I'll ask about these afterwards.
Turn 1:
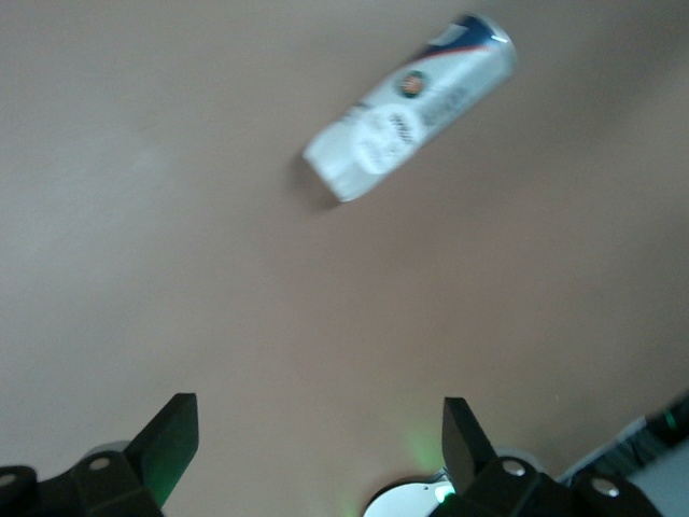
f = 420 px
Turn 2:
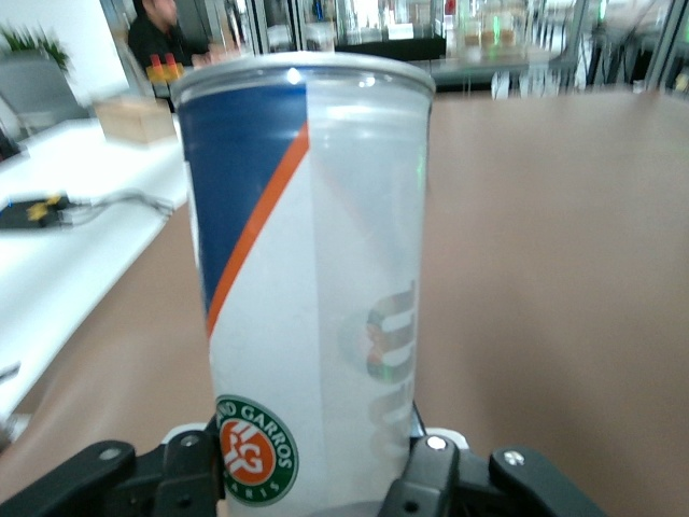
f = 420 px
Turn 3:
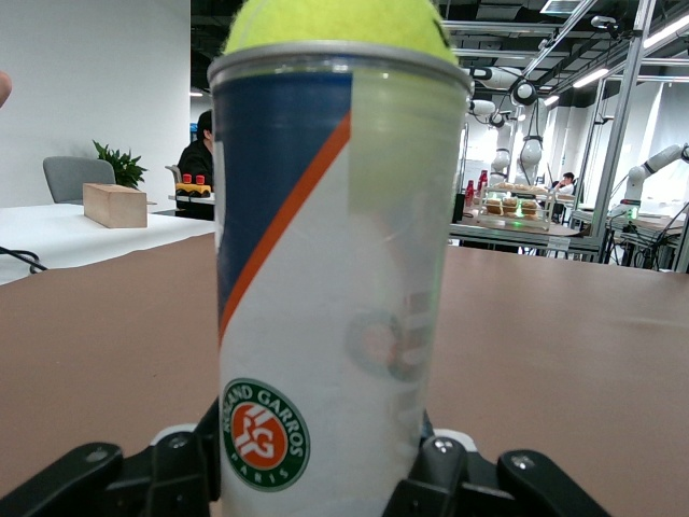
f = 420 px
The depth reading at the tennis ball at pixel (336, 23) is 3.2 in.
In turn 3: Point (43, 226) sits 39.1 in from the camera.
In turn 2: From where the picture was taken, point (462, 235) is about 24.5 in away.
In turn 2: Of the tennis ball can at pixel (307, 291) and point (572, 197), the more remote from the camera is point (572, 197).
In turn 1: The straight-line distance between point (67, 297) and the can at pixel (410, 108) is 16.4 in.
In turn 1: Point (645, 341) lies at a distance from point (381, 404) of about 17.8 in.
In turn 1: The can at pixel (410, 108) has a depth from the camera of 15.5 in.
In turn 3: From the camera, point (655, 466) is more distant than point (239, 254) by 7.7 in.
